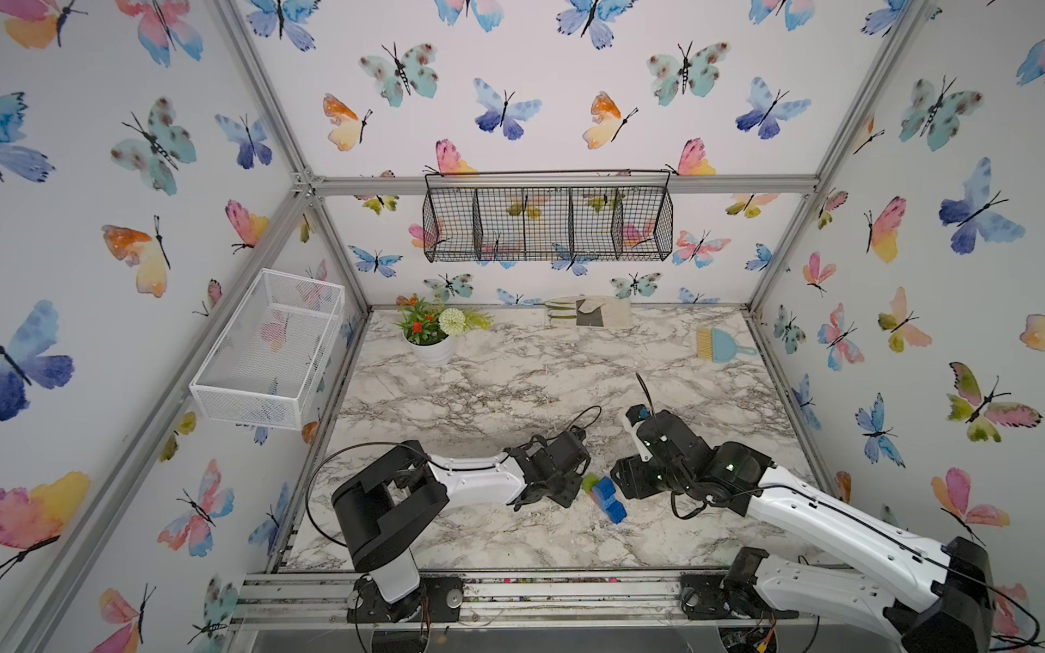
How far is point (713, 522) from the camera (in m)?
0.843
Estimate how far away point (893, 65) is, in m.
0.758
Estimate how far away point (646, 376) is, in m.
1.073
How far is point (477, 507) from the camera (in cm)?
86.5
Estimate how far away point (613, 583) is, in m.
0.784
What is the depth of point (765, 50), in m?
0.773
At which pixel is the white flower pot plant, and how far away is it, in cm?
(429, 329), 98.7 cm
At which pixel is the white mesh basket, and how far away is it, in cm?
(277, 342), 89.4 cm
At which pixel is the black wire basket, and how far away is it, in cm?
(495, 215), 99.2 cm
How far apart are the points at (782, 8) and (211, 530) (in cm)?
135.0
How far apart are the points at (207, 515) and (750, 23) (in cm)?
128.8
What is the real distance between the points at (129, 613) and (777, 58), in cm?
138.2
